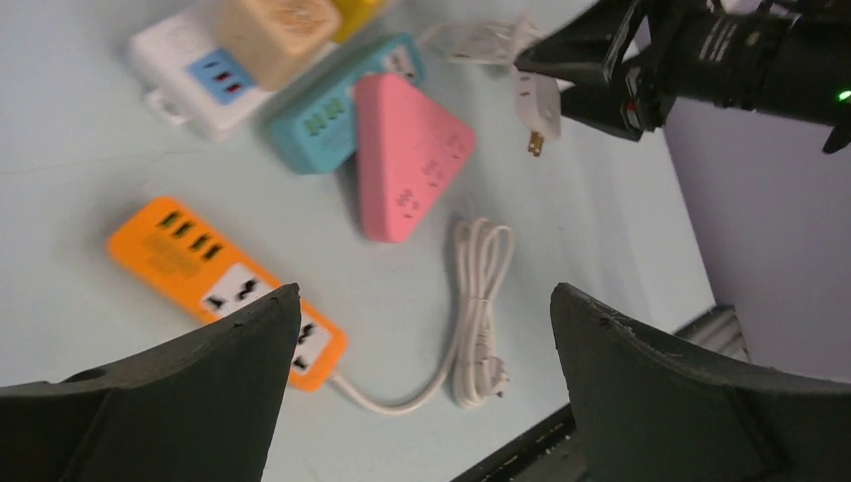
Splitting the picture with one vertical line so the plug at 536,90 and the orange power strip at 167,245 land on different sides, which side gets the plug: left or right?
right
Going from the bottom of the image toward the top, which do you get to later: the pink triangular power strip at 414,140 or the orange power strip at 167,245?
the pink triangular power strip
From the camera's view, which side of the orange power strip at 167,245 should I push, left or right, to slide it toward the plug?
left
